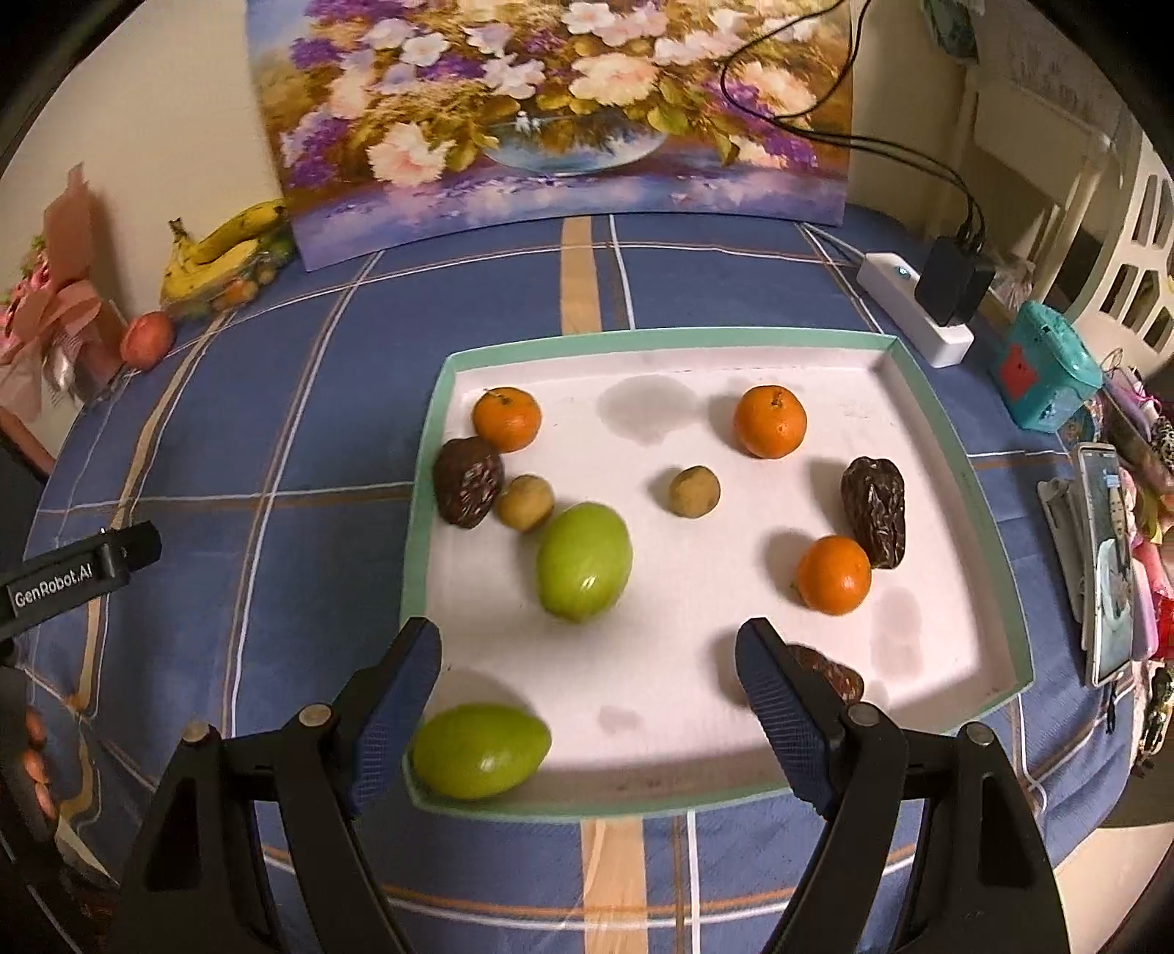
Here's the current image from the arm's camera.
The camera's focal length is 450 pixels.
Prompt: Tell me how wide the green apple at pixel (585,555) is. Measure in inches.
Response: 1.4 in

